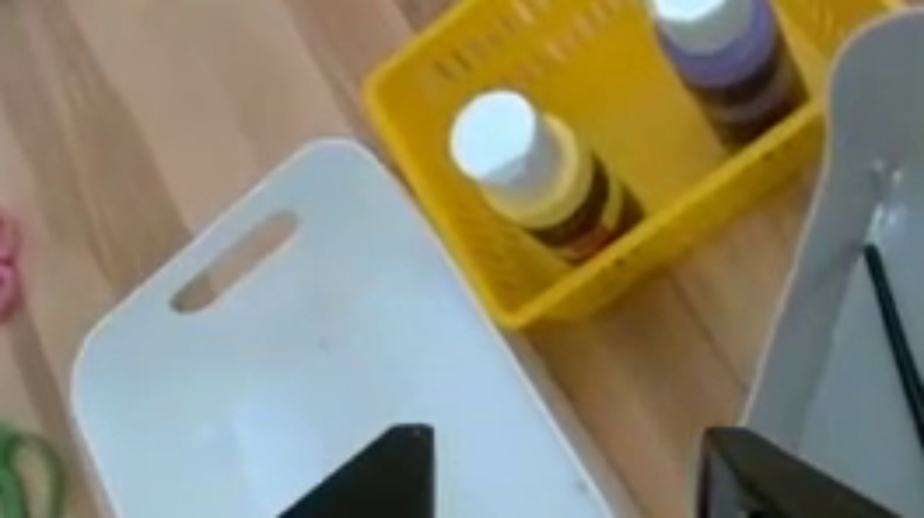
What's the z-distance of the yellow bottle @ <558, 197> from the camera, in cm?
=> roughly 33.9 cm
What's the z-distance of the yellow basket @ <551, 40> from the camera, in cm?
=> roughly 42.0 cm
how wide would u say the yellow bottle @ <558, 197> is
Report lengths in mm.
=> roughly 31 mm
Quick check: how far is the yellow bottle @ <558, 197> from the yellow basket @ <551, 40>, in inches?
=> roughly 4.1 in
